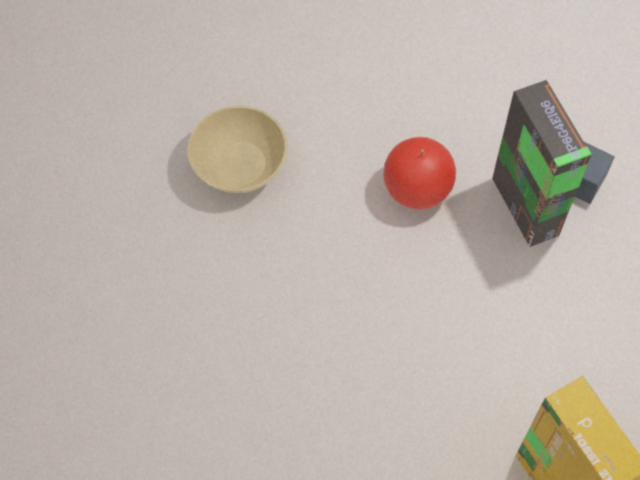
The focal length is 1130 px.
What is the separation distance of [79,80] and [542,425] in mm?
681

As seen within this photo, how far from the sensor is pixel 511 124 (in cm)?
114.9

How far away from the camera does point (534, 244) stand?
1225 millimetres

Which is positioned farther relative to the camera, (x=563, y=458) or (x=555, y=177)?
(x=555, y=177)

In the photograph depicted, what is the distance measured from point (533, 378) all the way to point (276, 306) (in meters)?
0.277

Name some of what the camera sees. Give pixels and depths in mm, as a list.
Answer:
- box (539, 162): 1112 mm

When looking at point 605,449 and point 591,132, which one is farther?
point 591,132

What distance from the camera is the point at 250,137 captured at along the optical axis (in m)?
1.286

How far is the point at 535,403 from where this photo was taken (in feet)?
3.768

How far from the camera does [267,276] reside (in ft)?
3.989

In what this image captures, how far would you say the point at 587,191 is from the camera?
1232mm

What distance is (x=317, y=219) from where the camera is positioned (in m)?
1.246

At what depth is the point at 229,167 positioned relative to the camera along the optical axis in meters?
1.273

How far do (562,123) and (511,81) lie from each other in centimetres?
24.3

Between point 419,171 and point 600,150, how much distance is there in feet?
0.675

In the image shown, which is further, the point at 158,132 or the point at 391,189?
the point at 158,132

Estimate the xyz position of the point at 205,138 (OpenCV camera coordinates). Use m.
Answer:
(-0.129, -0.114, 1.271)

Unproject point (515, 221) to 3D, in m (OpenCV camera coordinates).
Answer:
(0.214, -0.020, 1.241)
